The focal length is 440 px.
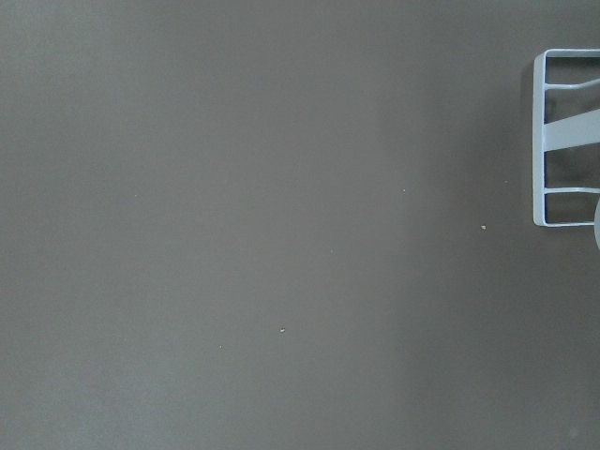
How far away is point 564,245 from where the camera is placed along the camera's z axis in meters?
0.344

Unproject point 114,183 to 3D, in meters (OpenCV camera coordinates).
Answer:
(-0.146, -0.035, 0.343)

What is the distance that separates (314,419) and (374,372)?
0.062 meters

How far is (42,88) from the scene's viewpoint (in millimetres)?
338

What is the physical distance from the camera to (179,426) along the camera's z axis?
1.170ft

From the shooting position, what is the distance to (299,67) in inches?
13.21

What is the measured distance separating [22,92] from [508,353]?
1.433 ft

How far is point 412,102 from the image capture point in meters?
0.337

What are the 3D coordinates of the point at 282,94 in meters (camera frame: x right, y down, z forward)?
(-0.014, -0.103, 0.337)

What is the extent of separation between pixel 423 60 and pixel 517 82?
75mm

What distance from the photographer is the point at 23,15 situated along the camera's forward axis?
33.4 centimetres

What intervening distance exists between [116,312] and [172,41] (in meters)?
0.217

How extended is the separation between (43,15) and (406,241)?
0.331 m

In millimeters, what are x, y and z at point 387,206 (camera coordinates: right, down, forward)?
(68, -16, 343)

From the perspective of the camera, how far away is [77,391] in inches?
13.98

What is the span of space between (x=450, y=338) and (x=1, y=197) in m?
0.375

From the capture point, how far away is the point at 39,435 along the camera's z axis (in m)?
0.358

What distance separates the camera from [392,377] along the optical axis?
352 mm
